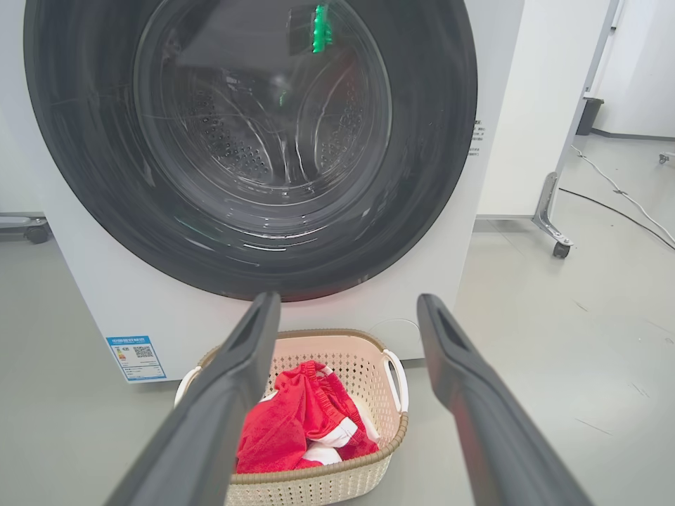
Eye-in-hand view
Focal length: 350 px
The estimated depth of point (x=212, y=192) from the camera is 47.0 cm.
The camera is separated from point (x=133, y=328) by 54.5 cm.
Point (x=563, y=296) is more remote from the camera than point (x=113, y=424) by 31.4 cm.
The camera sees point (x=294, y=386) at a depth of 43.0 cm.
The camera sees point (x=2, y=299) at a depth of 84.1 cm.
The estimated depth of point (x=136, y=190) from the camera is 42.1 cm.
